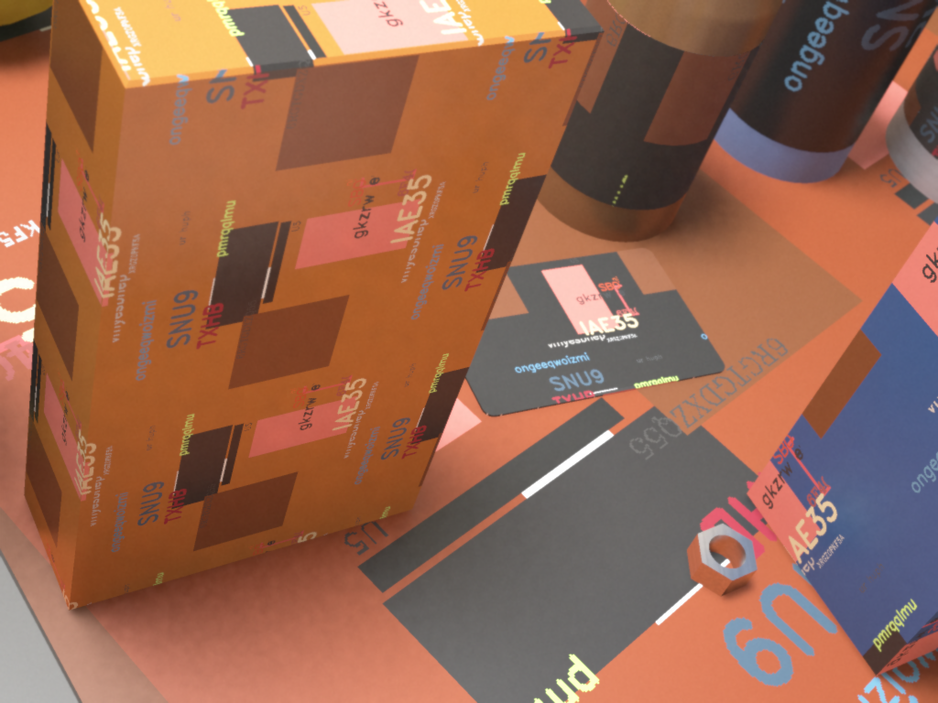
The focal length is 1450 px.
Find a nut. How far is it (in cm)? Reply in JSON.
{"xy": [726, 547], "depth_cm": 40.0}
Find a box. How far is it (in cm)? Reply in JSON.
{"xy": [271, 262], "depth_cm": 27.6}
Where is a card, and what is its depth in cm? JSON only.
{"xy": [585, 333], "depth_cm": 44.5}
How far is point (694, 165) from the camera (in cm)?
46.4
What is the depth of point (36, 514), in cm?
34.9
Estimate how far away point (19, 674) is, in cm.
24.4
